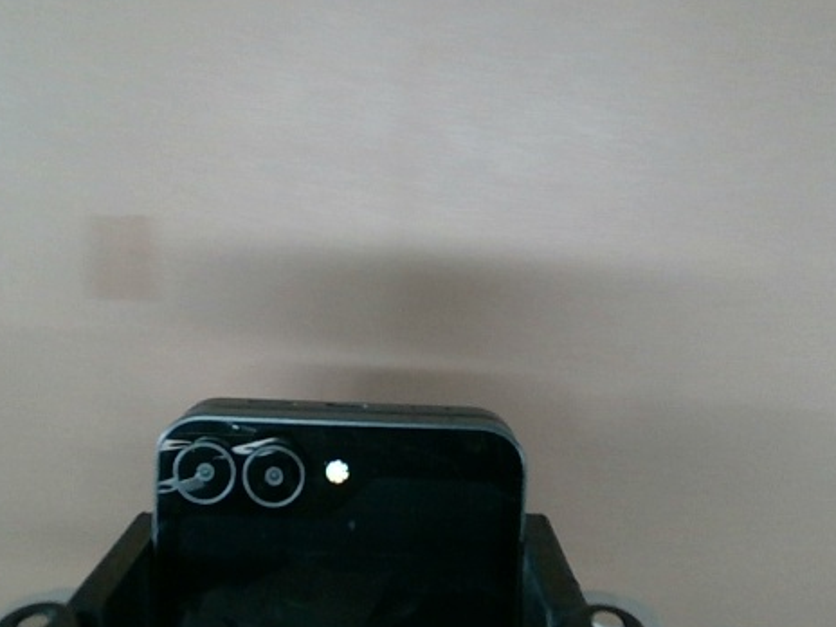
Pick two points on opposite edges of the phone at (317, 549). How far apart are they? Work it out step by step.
Real size ≈ 6.9 cm
Opposite edges: (155, 549), (521, 549)
Size in the image = 521 − 155 = 366 px
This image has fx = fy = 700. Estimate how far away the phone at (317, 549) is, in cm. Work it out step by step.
Distance = focal length × real size / size in the image = 700 × 6.9 / 366 = 13.2 cm
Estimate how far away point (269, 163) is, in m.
0.236
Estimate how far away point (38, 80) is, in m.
0.239
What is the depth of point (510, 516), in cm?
13.2
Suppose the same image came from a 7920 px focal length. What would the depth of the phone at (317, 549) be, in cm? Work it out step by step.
Distance = focal length × real size / size in the image = 7920 × 6.9 / 366 = 149.3 cm
